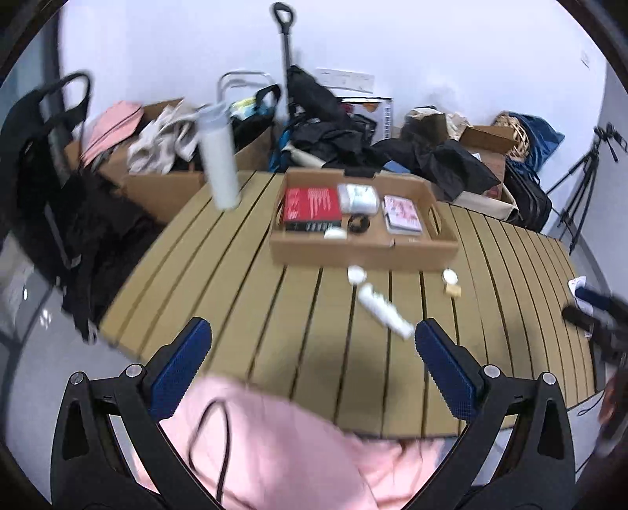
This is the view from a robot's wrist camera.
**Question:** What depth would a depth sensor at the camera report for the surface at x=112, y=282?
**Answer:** ~21.5in

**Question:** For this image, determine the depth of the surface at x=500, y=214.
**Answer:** ~22.2in

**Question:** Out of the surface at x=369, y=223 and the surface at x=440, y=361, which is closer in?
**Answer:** the surface at x=440, y=361

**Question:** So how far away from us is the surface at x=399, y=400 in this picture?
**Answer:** ~9.9in

